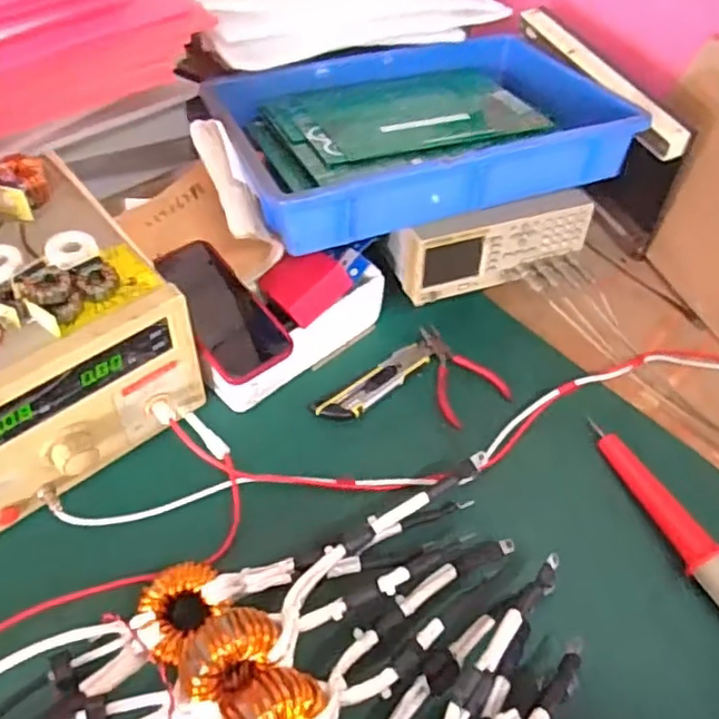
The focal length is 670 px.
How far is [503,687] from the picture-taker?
20.78 inches

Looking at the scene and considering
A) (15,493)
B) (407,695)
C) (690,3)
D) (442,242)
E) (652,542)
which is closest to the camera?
(407,695)

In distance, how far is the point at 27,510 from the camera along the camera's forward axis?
587 millimetres

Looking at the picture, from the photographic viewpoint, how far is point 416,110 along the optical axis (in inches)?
30.68

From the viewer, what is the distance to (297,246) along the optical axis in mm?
629

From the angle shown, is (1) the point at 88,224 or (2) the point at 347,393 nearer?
(1) the point at 88,224

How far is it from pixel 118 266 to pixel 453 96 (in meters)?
0.47

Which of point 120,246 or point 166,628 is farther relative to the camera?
point 120,246

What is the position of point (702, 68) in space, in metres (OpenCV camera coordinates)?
(0.389, -0.330, 0.759)

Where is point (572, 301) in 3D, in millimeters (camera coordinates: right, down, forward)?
(233, -64, 731)

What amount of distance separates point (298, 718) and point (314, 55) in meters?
0.68

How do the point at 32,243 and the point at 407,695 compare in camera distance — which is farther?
the point at 32,243

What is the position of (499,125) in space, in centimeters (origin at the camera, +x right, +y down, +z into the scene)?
(16.3, -27.3, 78.1)

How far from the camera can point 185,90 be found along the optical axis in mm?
759

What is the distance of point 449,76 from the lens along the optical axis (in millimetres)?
852

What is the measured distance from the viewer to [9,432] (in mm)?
520

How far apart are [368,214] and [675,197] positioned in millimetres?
426

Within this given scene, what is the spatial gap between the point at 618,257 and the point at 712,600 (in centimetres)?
44.8

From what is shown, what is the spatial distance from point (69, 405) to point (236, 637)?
0.23 meters

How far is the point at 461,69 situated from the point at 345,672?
723 millimetres

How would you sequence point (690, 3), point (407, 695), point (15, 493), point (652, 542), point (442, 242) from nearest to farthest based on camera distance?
point (407, 695) < point (15, 493) < point (652, 542) < point (442, 242) < point (690, 3)

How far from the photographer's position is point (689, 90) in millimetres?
776

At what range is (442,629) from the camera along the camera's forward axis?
0.52 m
